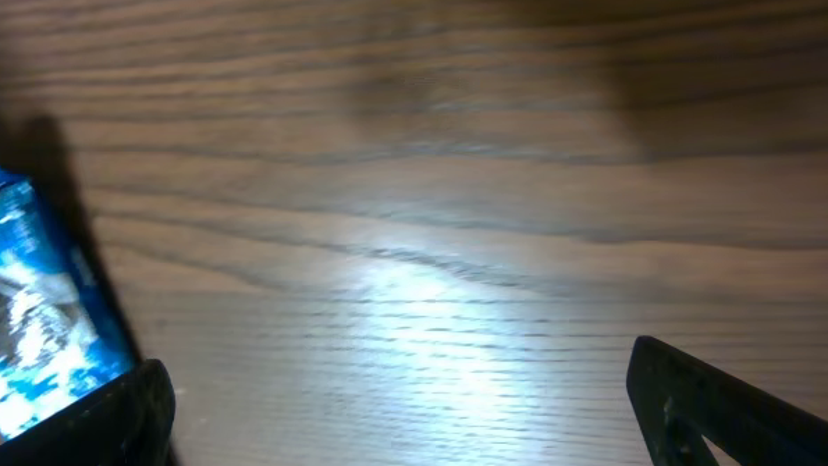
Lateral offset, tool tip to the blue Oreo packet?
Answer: Should be 14.0 centimetres to the left.
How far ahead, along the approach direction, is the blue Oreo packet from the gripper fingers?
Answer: 7.4 centimetres ahead.
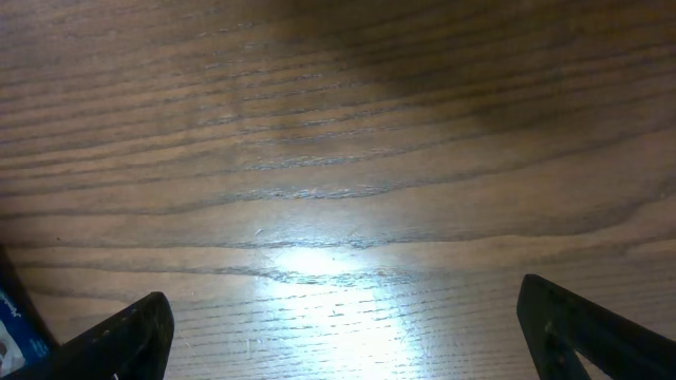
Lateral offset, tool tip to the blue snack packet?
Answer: Should be 16.8 centimetres to the left.
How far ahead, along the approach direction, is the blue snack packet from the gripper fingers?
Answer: 5.9 centimetres ahead.
